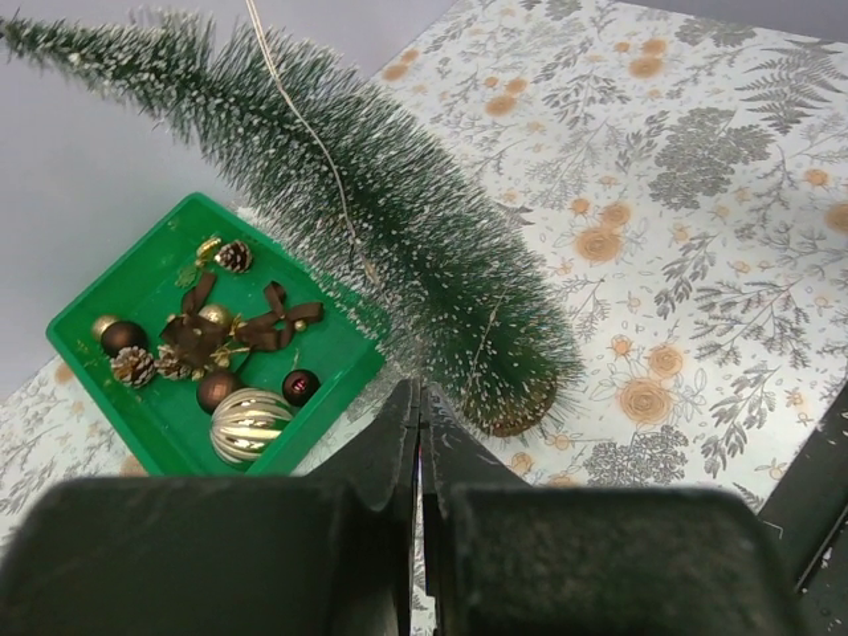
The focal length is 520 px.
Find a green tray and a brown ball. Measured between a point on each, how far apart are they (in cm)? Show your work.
Green tray: at (160, 420), depth ≈ 55.6 cm
Brown ball: at (221, 380), depth ≈ 51.4 cm
Gap in the image plane ≈ 9.6 cm
Depth gap = 55.6 - 51.4 = 4.2 cm
Distance = √(gap in the image plane² + depth gap²) = √(9.6² + 4.2²) = 10.5 cm
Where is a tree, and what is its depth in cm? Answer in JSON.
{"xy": [422, 245], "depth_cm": 26.8}
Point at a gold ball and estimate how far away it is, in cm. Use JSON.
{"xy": [107, 318], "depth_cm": 62.3}
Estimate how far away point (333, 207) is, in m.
0.24
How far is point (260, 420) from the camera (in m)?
0.45
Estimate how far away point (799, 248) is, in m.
0.47
